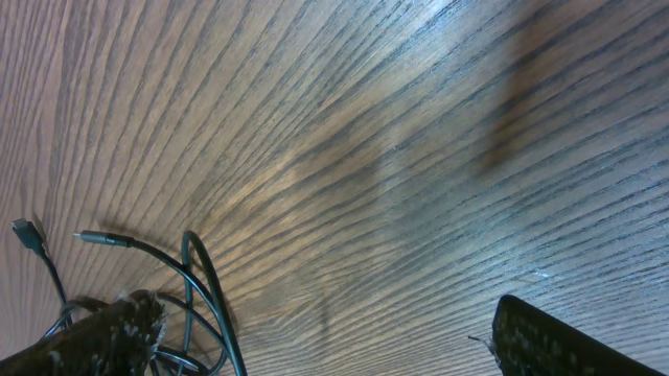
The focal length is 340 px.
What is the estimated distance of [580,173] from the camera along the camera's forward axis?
0.363 feet

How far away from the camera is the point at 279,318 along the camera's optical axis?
0.679ft

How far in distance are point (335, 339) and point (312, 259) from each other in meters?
0.057

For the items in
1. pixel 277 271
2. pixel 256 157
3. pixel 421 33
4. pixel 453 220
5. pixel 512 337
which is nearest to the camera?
pixel 512 337

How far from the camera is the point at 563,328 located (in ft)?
0.235

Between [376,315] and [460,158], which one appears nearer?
[460,158]

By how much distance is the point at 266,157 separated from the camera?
0.158m

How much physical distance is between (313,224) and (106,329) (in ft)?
0.333

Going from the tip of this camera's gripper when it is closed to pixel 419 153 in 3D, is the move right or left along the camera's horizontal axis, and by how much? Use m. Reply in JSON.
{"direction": "right", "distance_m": 0.034}

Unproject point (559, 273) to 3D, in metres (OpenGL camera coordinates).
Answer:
(0.087, -0.033, -0.128)

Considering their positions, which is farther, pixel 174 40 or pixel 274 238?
pixel 274 238

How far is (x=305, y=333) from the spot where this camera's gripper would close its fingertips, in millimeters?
123

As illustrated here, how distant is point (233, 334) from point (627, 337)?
0.214 meters

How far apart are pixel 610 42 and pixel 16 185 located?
372mm

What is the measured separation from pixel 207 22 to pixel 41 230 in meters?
0.263

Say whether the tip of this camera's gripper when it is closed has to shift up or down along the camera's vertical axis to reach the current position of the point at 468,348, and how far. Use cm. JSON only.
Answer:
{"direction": "down", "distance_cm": 4.2}

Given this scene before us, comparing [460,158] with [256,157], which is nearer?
[460,158]

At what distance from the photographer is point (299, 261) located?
0.587 feet

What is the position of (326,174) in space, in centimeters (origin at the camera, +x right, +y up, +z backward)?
(-0.2, 0.5, -14.9)

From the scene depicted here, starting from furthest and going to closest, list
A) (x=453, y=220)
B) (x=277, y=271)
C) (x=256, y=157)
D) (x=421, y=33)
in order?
(x=277, y=271), (x=256, y=157), (x=453, y=220), (x=421, y=33)

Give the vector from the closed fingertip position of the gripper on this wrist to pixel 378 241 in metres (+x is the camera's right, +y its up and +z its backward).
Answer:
(0.022, 0.010, -0.059)

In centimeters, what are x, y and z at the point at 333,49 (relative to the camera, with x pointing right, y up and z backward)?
(0.1, 5.0, -12.4)

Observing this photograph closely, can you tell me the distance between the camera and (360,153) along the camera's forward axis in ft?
0.454

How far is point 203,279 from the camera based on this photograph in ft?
0.725

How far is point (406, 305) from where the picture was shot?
0.538ft

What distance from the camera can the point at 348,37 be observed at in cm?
12.1

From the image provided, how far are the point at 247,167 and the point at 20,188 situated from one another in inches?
9.03
